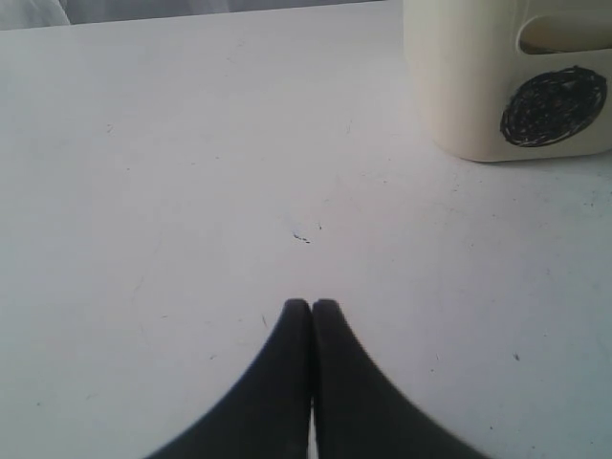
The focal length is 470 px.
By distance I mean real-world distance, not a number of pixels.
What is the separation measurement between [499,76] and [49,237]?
0.33 m

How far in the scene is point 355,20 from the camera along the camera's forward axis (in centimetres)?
60.6

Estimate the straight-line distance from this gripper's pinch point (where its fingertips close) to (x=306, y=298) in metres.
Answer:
0.17

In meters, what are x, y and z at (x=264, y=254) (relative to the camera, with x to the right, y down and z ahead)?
(-0.027, 0.031, 0.314)

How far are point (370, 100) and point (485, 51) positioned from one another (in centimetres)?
16.5

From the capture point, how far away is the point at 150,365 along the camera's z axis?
258 mm

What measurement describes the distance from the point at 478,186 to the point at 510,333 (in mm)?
125

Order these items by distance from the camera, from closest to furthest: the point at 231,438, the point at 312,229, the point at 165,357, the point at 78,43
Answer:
the point at 231,438, the point at 165,357, the point at 312,229, the point at 78,43

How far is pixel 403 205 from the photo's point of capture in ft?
1.11

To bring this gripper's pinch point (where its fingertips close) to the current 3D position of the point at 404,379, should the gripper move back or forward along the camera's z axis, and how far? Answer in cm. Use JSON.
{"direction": "forward", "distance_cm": 12.1}

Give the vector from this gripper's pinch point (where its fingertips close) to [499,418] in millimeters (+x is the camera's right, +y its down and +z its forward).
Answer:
(89, 66, 103)

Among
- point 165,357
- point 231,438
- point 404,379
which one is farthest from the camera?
point 165,357

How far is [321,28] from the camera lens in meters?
0.60

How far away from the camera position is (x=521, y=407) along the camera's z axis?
8.88 inches

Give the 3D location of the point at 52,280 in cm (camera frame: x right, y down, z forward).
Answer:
(-16.6, 4.8, 31.3)

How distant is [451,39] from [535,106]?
73 mm

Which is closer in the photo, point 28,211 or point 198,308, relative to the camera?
point 198,308

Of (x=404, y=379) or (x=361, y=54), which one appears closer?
(x=404, y=379)

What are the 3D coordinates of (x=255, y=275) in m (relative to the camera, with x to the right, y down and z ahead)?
(-0.031, 0.043, 0.301)

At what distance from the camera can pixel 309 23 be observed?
61.3cm

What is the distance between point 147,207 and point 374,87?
24.9 cm

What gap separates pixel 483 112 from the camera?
327 millimetres

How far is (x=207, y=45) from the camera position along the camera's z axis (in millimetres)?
588

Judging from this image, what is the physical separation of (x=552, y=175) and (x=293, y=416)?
0.34 metres

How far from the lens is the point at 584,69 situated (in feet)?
0.97

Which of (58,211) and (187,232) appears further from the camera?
(58,211)

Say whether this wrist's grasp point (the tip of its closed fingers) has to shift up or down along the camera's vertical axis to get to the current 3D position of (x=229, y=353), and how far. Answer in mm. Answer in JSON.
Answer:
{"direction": "down", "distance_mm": 48}
